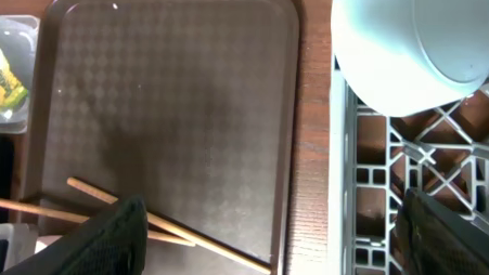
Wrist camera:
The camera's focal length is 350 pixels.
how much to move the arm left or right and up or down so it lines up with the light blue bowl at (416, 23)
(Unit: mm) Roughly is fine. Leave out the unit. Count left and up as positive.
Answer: (-84, 24)
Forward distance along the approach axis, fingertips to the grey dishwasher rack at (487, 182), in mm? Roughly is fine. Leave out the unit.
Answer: 148
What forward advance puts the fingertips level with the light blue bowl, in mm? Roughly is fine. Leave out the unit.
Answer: 126
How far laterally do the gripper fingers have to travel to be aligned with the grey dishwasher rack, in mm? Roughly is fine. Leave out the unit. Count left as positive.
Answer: -171
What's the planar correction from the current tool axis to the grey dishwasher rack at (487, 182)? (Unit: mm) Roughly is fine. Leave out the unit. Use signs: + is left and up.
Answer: (-171, -106)
